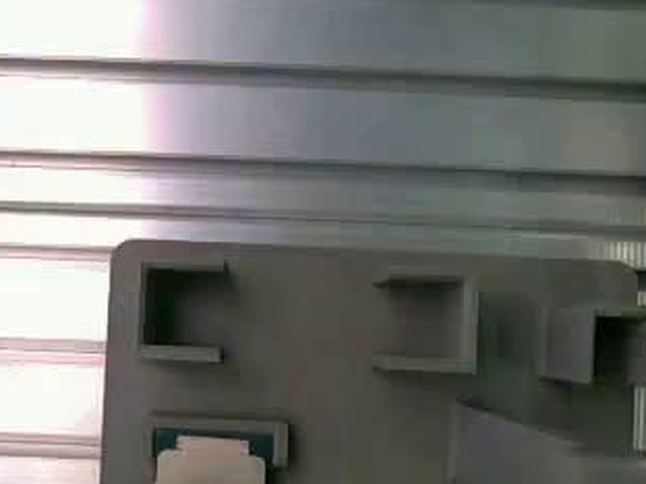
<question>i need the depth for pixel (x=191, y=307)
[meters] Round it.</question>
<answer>It's roughly 0.33 m from the lens.</answer>
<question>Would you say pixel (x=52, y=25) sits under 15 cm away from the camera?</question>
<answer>Nope.</answer>
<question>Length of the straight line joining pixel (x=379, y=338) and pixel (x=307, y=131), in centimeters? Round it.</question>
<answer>About 9 cm.</answer>
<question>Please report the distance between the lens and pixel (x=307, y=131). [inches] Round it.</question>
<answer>It's about 14 in away.</answer>
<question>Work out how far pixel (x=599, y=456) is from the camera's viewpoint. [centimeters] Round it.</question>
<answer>Maybe 20 cm.</answer>
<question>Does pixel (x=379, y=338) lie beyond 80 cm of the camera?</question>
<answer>Nope.</answer>
